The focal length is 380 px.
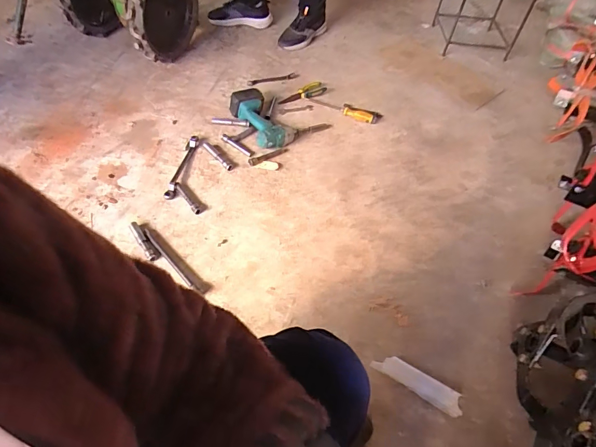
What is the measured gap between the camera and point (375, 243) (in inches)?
43.37

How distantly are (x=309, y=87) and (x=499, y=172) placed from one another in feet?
2.381

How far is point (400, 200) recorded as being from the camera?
3.918 ft

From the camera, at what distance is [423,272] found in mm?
1058

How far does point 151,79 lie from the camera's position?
145.2cm

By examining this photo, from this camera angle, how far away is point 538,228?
117.3 centimetres

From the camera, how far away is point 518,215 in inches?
47.72

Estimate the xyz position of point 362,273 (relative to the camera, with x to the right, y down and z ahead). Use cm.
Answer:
(16.5, 13.0, 103.1)

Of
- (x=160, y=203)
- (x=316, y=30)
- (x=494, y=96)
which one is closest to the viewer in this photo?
(x=160, y=203)

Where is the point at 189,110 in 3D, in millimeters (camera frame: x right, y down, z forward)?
(-395, -407, 1354)

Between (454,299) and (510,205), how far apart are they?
1.351 ft

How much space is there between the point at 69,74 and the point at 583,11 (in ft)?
6.436

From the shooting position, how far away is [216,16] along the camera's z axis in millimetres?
1720

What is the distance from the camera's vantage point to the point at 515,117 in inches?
59.55

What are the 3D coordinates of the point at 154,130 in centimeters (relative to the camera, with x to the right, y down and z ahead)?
(-48.5, -31.3, 125.6)

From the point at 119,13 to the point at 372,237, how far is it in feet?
4.032

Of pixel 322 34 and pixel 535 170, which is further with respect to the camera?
pixel 322 34

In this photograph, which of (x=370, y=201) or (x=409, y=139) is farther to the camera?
(x=409, y=139)

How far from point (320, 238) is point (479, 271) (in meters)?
0.429

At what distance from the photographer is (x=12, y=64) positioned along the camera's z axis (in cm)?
141.1

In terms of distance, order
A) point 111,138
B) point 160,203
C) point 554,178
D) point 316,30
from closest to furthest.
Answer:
point 160,203 → point 111,138 → point 554,178 → point 316,30

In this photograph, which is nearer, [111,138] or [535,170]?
[111,138]

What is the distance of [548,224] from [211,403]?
1199 millimetres
